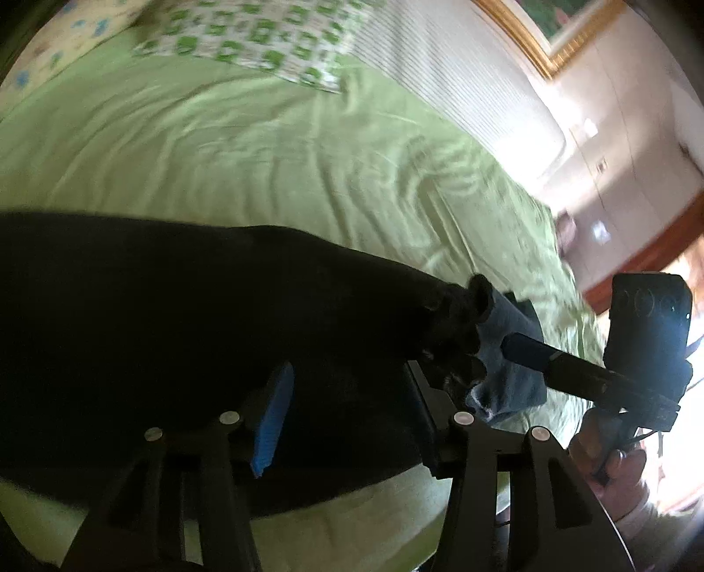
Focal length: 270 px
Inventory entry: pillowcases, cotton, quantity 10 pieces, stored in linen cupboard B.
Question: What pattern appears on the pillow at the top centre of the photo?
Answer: The pillow has a repeated green design on a white background.

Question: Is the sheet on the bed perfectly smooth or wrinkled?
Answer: Wrinkled

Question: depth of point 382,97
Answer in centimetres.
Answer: 40.1

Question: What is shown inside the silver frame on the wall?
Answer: The frame is gold, not silver; it holds a partly visible picture.

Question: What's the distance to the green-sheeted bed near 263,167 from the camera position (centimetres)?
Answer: 20.7

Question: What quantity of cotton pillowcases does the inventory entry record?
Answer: 10 pieces

